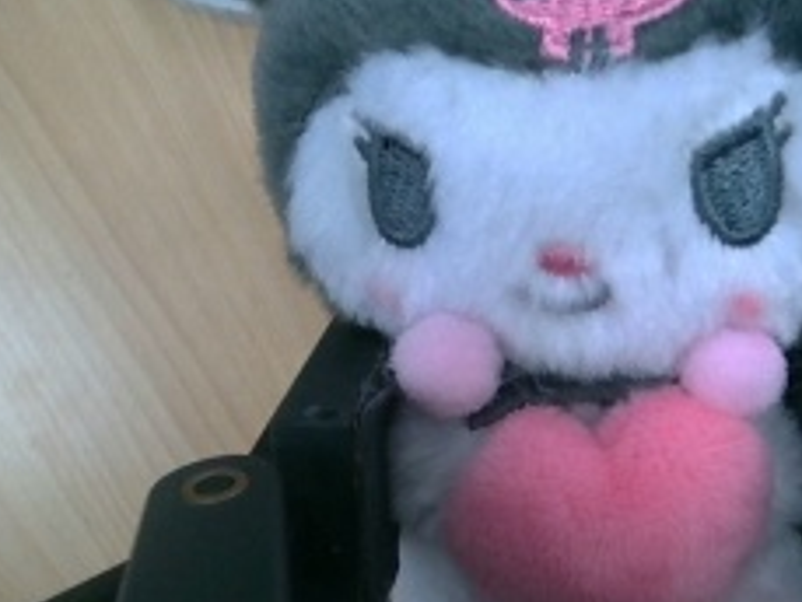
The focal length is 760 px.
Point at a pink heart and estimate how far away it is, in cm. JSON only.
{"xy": [614, 519], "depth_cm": 7.2}
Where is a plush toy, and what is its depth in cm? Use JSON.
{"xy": [572, 236], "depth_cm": 7.2}
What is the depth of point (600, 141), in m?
0.069
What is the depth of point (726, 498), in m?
0.073
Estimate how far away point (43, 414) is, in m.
0.324
